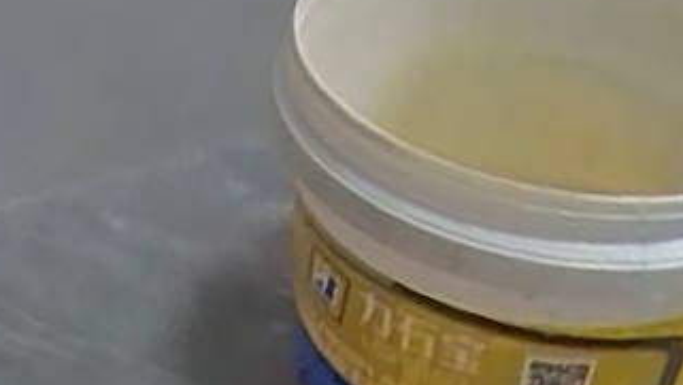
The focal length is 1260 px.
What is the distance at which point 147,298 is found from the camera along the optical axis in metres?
0.776

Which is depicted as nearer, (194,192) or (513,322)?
(513,322)

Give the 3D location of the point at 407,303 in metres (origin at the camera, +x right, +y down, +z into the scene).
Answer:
(0.030, 0.050, 0.565)

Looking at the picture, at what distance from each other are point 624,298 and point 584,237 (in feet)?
0.134

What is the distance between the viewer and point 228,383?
0.730 metres

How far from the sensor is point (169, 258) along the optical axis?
824 millimetres

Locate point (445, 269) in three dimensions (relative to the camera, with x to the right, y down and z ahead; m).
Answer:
(0.044, 0.032, 0.527)

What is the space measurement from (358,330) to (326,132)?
0.103 meters

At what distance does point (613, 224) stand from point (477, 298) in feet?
0.229

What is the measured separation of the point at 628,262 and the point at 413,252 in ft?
0.292

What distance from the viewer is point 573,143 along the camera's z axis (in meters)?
0.677

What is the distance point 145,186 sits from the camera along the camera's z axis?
882 millimetres

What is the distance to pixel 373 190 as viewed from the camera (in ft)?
1.735

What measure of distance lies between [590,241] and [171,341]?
328 mm

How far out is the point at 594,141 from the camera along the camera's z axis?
685 mm

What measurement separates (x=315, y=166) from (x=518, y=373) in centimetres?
12.9

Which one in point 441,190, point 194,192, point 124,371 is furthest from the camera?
point 194,192

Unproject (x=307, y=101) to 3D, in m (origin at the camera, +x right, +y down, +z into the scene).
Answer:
(-0.015, -0.040, 0.560)

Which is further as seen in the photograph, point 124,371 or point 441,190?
point 124,371

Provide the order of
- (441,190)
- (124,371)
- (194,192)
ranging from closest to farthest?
(441,190)
(124,371)
(194,192)

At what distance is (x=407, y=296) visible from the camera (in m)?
0.562

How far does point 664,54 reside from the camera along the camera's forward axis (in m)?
0.701
